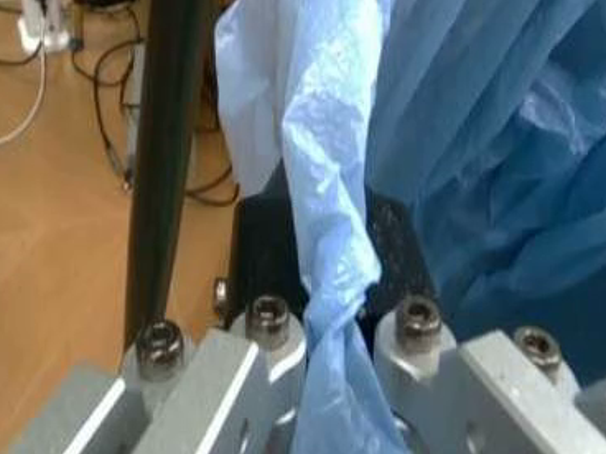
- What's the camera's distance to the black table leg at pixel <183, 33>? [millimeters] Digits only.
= 362
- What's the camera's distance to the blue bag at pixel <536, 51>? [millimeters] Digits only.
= 164
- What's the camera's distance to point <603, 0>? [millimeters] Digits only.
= 159
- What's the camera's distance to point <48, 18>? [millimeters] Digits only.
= 1070
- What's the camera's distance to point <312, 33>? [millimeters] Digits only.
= 91
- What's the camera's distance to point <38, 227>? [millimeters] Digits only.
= 894
